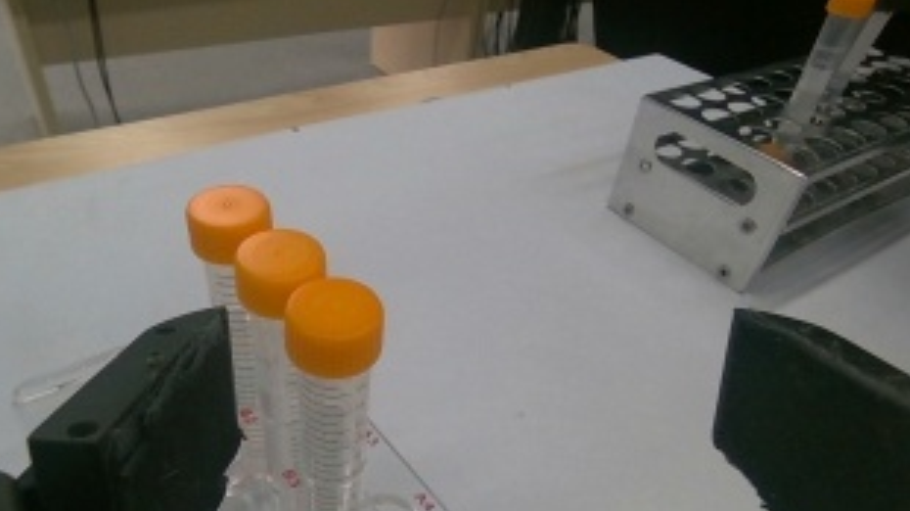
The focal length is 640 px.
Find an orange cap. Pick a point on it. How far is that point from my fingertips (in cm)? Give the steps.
Where the fingertips would meet: at (467, 345), depth ~ 11.2 cm
Orange cap: at (336, 312), depth ~ 13.1 cm
Ahead = object depth - fingertip depth = 13.1 - 11.2 = 1.9 cm
Right of the fingertips ~ -2.5 cm
Down from the fingertips ~ -0.6 cm
Distance = sqrt(ahead**2 + right**2 + down**2) = sqrt(1.9**2 + (-2.5)**2 + (-0.6)**2) = 3.2 cm
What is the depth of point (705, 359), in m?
0.309
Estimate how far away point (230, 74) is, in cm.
218.1
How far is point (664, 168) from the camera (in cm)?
36.1
